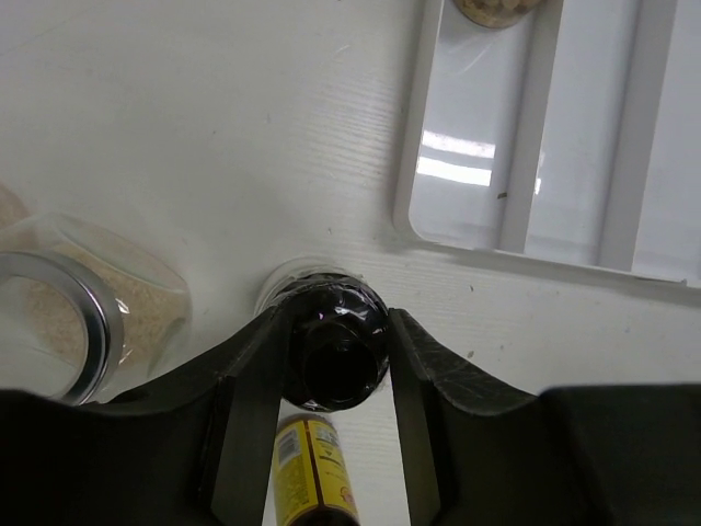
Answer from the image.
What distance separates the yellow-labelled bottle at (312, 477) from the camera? Roughly 21.0cm.
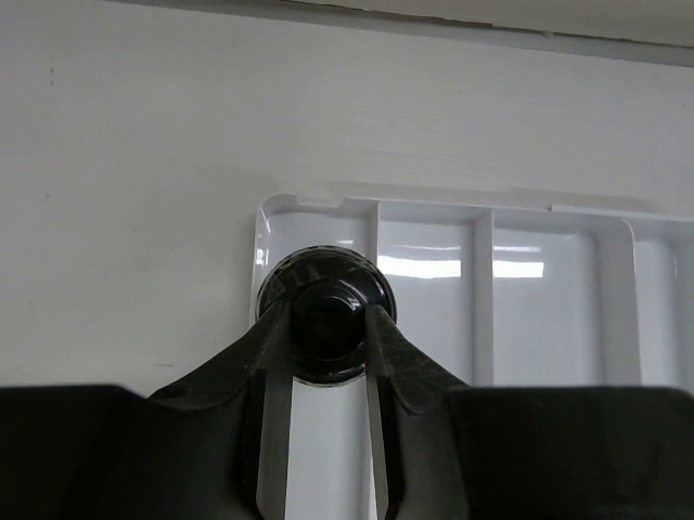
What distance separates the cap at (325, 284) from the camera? Roughly 15.3cm.
